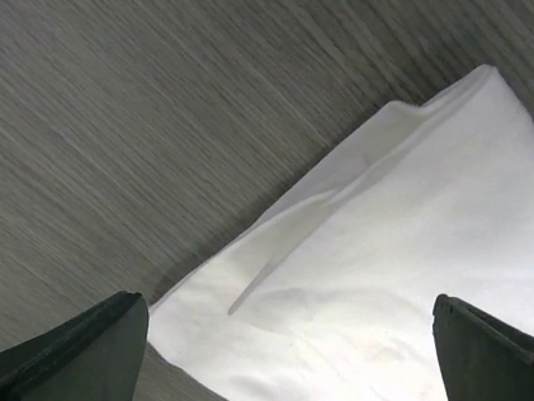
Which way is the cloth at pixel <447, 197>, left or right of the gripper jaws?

Right.

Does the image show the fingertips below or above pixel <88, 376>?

Above.

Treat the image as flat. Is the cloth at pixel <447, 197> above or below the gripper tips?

Above.

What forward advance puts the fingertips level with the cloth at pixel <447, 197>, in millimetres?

58 millimetres.

